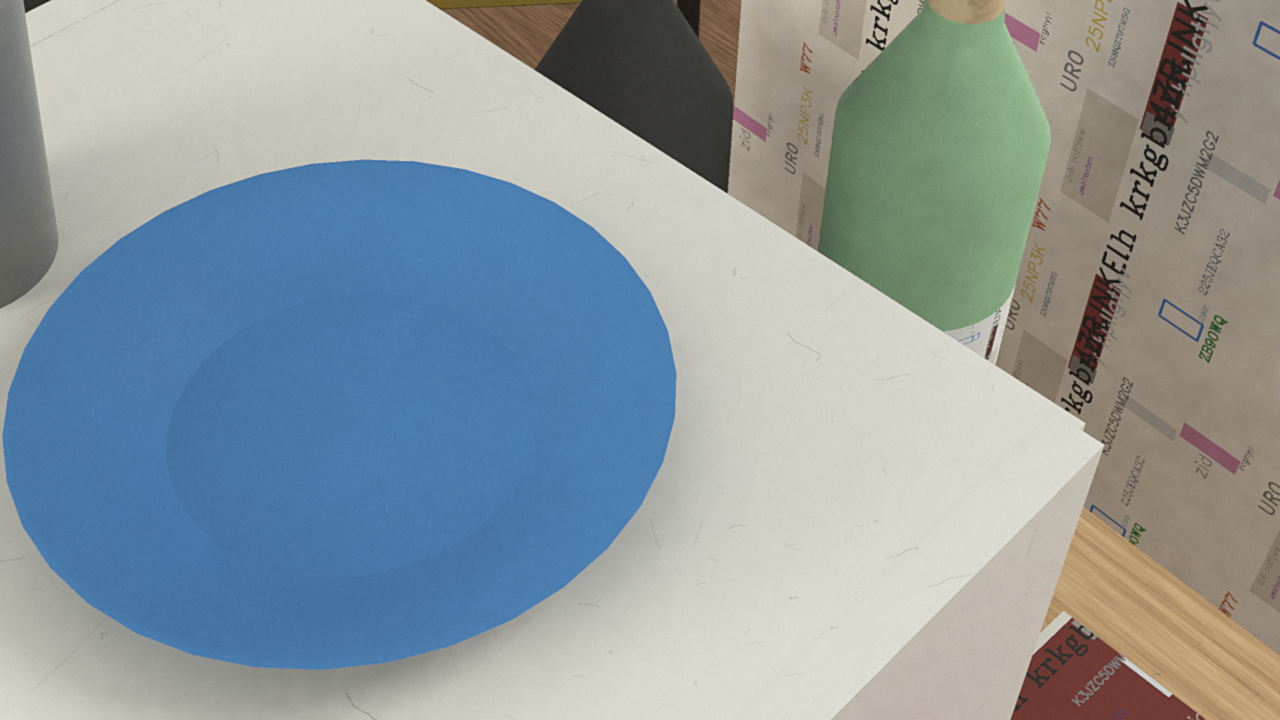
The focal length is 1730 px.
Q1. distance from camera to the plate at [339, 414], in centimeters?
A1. Approximately 50.3cm.

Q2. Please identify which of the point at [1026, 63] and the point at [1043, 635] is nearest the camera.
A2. The closer one is the point at [1043, 635].

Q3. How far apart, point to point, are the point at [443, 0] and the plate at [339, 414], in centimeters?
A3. 149.6cm or so.

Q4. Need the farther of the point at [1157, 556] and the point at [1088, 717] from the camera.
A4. My answer is the point at [1157, 556].

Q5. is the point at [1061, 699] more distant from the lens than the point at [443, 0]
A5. No.

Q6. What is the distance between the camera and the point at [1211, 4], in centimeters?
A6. Close to 100.8cm.

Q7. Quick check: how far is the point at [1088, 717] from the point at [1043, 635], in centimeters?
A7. It comes to 4.5cm.

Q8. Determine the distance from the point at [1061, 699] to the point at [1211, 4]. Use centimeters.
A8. Close to 45.4cm.

